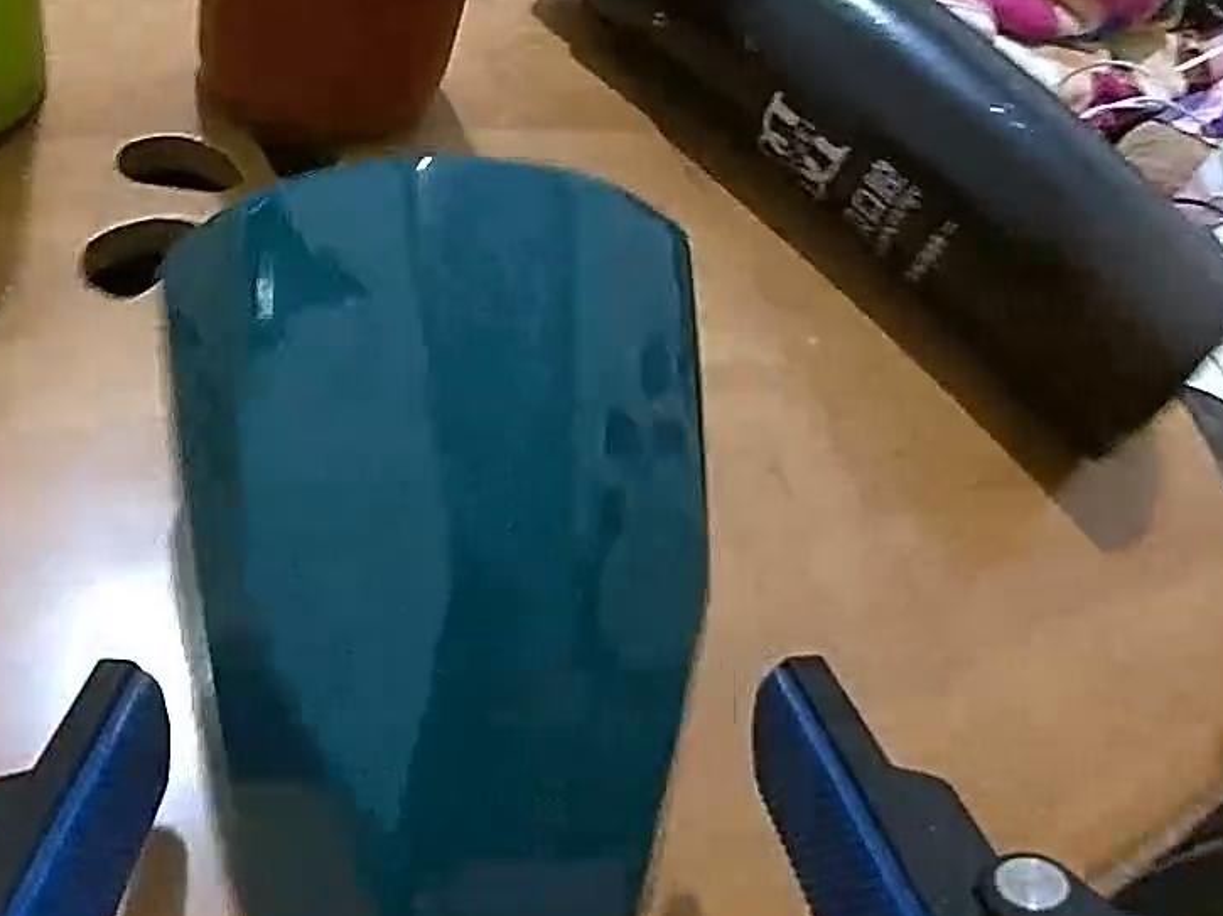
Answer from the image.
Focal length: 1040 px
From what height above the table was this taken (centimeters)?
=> about 15.6 cm
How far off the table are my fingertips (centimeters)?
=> about 3.4 cm
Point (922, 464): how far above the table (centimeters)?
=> about 0.0 cm
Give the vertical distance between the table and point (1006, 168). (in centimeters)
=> about 5.2 cm
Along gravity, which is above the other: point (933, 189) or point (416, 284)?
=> point (416, 284)
